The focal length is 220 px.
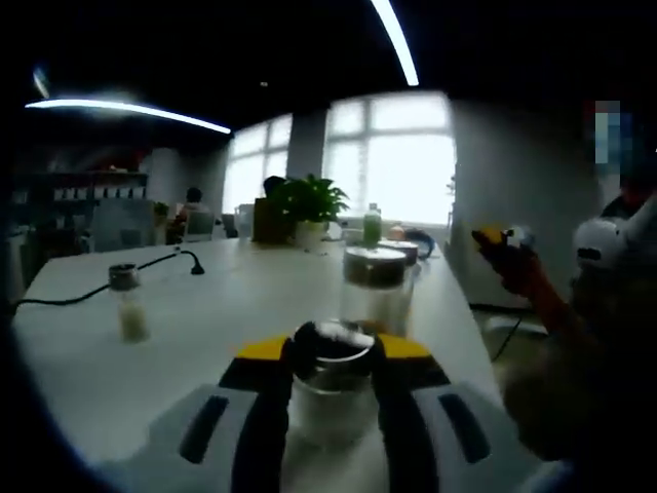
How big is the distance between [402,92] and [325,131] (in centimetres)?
124.8

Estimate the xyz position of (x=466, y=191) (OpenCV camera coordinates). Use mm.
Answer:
(1481, -583, 2017)

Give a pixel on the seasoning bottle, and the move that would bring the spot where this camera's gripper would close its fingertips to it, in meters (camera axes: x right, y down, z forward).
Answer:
(332,380), offset (0.002, 0.015, -0.037)

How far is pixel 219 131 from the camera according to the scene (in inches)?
150.30

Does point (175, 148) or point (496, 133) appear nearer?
point (496, 133)

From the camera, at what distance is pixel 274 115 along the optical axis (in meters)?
3.21

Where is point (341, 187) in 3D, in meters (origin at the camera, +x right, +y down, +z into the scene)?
(0.097, -0.750, 2.792)

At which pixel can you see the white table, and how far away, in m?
(236, 308), 0.310 m

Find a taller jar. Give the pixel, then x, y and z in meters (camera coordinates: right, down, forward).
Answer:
[376, 289], at (0.033, 0.035, 0.162)

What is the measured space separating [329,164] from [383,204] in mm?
965

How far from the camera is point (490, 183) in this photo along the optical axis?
1862 millimetres

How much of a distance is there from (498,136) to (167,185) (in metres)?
6.09

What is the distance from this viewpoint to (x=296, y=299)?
1.238 feet

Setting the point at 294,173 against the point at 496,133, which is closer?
the point at 496,133

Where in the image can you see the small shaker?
[129, 305]

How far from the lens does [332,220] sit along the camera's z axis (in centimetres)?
110.9

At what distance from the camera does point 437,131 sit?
2125 millimetres

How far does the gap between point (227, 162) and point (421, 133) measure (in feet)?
12.18

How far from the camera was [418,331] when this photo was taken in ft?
0.89

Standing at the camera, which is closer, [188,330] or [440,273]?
[188,330]

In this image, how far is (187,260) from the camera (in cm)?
59.0
